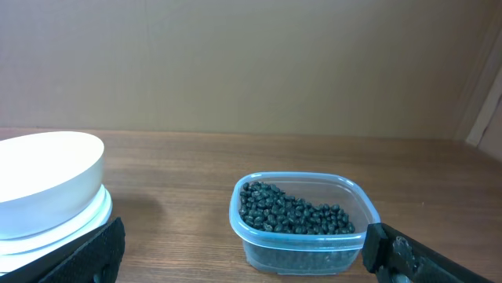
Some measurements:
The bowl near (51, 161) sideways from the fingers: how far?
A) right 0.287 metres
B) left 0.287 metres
B

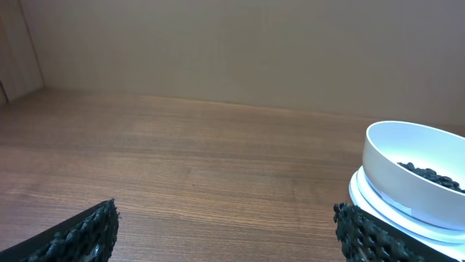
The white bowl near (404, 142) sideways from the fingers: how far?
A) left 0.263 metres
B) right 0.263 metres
B

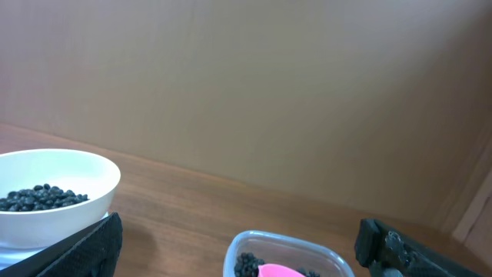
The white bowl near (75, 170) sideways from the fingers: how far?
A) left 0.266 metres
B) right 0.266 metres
A

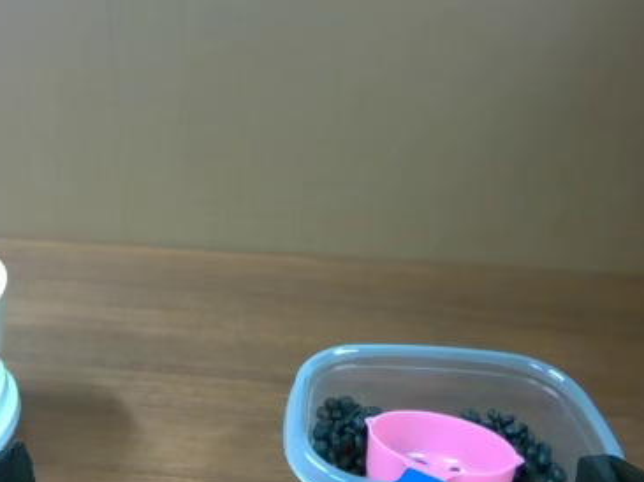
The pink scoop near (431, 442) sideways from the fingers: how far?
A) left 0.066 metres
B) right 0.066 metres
B

